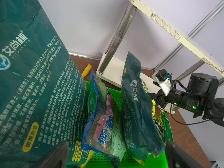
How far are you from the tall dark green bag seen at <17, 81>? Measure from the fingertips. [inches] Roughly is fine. 5
